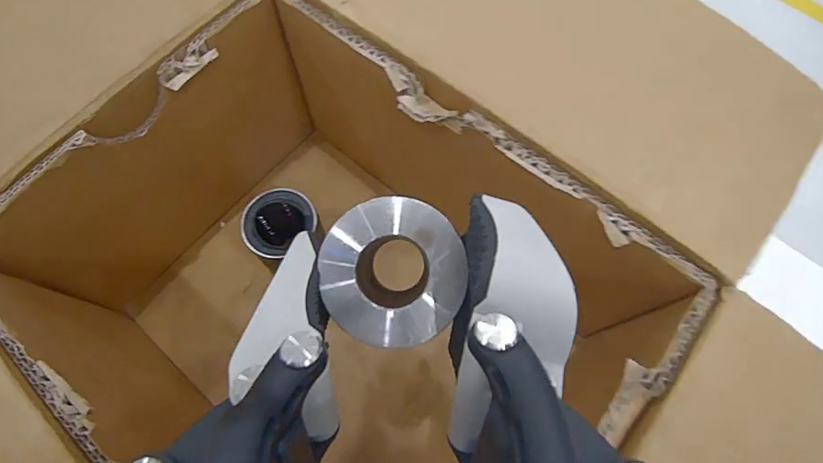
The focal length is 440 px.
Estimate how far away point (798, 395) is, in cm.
17.2
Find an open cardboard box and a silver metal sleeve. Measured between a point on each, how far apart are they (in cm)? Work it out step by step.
Open cardboard box: pixel (386, 138), depth ≈ 30.9 cm
Silver metal sleeve: pixel (350, 308), depth ≈ 10.4 cm
Gap in the image plane ≈ 8.5 cm
Depth gap = 30.9 - 10.4 = 20.5 cm
Total distance = sqrt(gap in the image plane^2 + depth gap^2) = sqrt(8.5^2 + 20.5^2) = 22.2 cm
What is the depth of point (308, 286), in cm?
10.2
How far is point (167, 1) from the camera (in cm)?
23.7
